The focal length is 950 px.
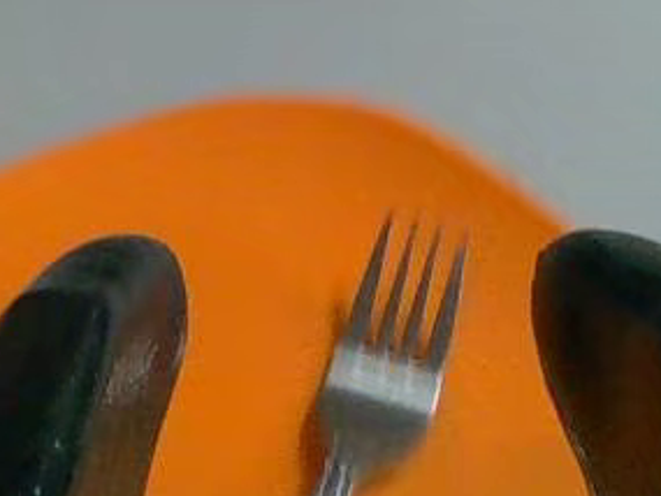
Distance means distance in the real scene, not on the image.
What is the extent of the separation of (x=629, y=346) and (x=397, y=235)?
0.151 meters

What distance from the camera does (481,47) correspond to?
0.324m

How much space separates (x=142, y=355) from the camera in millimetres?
87

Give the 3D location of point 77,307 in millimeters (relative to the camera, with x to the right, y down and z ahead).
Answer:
(-21, 5, 79)

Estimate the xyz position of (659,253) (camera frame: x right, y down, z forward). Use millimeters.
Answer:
(31, 1, 91)

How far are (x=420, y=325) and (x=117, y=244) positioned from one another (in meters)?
0.122

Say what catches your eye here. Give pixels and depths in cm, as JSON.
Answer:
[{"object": "fork", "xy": [383, 353], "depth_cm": 20.4}]

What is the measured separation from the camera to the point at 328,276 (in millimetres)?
227

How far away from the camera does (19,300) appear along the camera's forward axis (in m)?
0.081

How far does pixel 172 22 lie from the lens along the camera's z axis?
33.2cm

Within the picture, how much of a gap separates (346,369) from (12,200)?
3.94 inches

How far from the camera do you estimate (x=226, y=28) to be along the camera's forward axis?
13.00 inches

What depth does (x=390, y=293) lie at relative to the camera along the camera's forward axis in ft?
0.707

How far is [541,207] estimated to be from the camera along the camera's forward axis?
24.3cm

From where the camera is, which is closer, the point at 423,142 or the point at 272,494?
the point at 272,494

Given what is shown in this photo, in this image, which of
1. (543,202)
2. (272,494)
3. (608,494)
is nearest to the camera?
(608,494)

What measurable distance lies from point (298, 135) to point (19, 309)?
18.4cm

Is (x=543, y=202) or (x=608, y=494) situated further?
(x=543, y=202)
